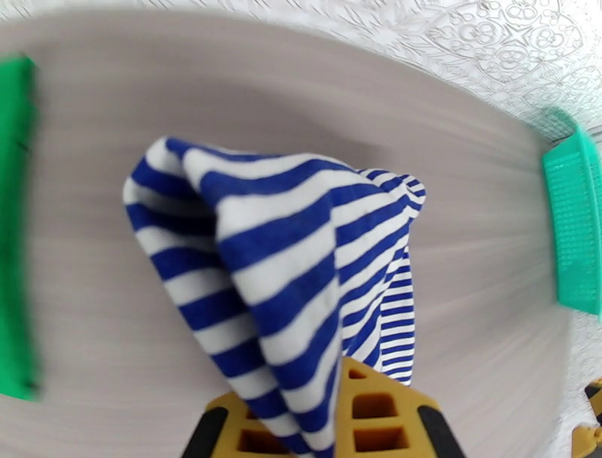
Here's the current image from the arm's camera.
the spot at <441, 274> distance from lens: 27.9 cm
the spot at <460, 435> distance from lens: 27.5 cm
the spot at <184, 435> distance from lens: 15.2 cm
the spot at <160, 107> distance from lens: 17.8 cm
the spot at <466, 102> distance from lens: 36.3 cm
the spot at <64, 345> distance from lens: 12.7 cm
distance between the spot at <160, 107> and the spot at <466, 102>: 37.0 cm
